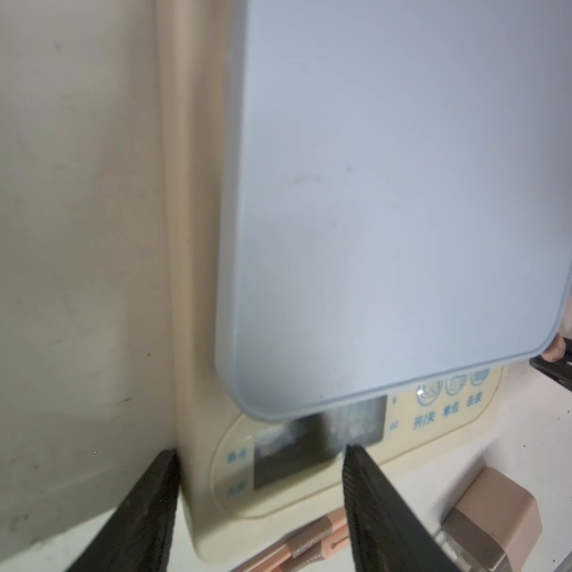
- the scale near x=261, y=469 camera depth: 8.8 cm
